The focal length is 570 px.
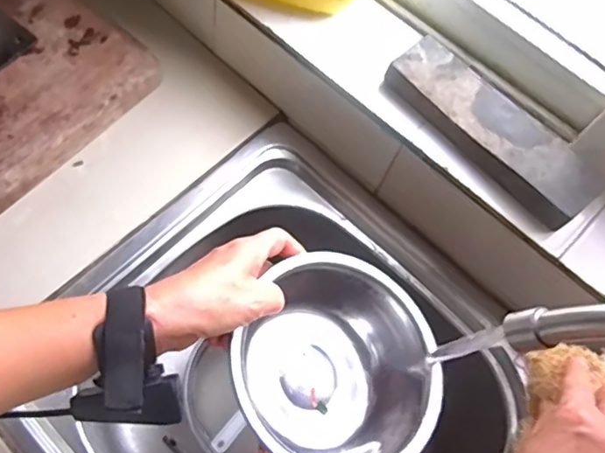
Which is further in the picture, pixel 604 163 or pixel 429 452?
pixel 429 452

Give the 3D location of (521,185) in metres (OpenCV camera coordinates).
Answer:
(0.184, -0.034, 0.522)

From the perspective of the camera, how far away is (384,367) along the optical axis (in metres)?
0.472

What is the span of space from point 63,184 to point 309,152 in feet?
0.881

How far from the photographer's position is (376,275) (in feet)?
1.510

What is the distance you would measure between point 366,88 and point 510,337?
0.300 m

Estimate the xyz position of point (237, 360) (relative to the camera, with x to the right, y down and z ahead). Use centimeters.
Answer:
(-4.6, 9.4, 39.4)

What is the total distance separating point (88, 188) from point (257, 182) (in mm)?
179

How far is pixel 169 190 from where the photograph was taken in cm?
58.2

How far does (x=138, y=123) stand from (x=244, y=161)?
0.124 m

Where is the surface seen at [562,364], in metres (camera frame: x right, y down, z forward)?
(0.197, 0.106, 0.469)

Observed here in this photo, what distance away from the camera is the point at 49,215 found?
1.803 ft

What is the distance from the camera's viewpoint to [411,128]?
54.8cm

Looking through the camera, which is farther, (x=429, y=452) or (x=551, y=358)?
(x=429, y=452)

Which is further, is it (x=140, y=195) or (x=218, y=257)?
(x=140, y=195)

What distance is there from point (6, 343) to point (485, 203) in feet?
1.322

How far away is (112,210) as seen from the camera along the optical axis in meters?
0.563

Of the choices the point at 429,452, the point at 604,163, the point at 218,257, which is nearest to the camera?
the point at 218,257

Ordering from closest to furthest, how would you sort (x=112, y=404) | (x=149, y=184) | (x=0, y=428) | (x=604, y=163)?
(x=112, y=404) → (x=0, y=428) → (x=604, y=163) → (x=149, y=184)

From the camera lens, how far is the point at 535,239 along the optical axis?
0.518 meters

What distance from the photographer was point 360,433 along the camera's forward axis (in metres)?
0.450

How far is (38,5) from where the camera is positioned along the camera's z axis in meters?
0.618

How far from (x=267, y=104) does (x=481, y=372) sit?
0.384m
